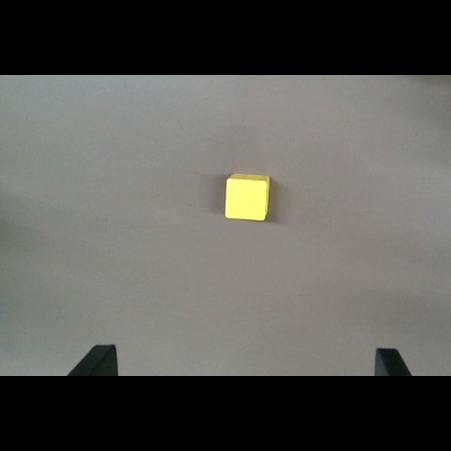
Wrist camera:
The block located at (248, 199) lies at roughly 53.7 cm from the camera.
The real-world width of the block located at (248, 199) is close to 5.4 cm.
